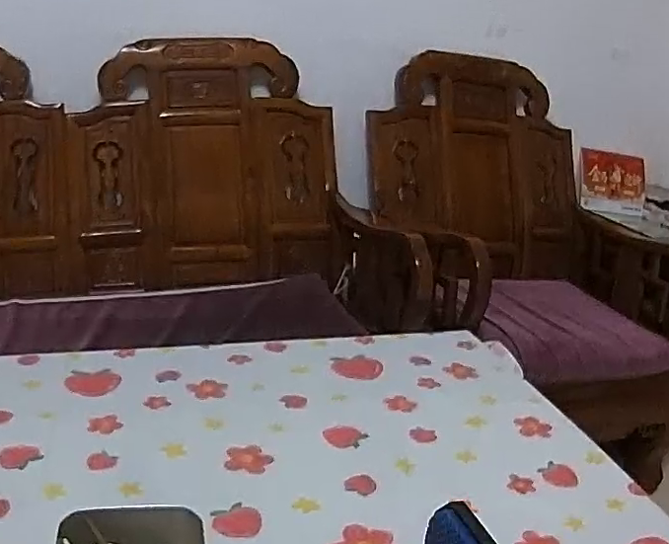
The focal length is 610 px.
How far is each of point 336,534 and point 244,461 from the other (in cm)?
15.1

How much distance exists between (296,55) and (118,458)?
1.266 meters

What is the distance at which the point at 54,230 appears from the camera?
1.420 meters

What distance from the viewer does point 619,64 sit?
6.119ft

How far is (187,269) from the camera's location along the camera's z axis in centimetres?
151.9

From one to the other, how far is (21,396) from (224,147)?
0.967 metres

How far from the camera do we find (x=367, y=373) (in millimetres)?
883

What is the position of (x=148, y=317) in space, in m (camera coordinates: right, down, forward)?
(-0.413, 0.099, 1.304)

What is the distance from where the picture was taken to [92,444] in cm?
63.8

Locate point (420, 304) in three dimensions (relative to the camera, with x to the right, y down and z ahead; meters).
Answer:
(0.159, 0.057, 1.105)

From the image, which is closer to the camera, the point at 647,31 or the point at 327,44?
the point at 327,44

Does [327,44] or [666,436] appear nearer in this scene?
[666,436]

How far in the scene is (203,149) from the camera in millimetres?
1528

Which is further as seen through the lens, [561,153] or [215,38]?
[561,153]

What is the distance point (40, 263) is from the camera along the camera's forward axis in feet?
4.620

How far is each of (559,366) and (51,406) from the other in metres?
0.976

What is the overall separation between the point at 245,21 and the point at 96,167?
0.561m

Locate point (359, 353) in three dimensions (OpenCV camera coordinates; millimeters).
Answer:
(41, 126, 947)

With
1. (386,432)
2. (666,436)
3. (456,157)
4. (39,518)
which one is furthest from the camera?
(456,157)

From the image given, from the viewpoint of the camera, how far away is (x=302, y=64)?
63.05 inches

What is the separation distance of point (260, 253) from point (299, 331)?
331 millimetres

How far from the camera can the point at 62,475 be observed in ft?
1.885

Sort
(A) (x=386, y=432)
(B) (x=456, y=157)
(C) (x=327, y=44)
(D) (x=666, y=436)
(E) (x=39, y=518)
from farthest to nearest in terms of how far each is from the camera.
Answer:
1. (B) (x=456, y=157)
2. (C) (x=327, y=44)
3. (D) (x=666, y=436)
4. (A) (x=386, y=432)
5. (E) (x=39, y=518)
